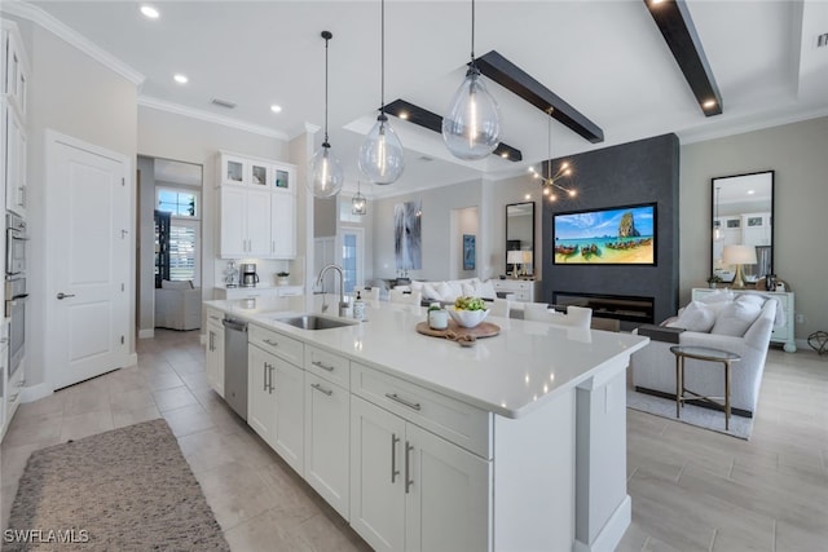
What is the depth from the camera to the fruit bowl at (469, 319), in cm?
197.1
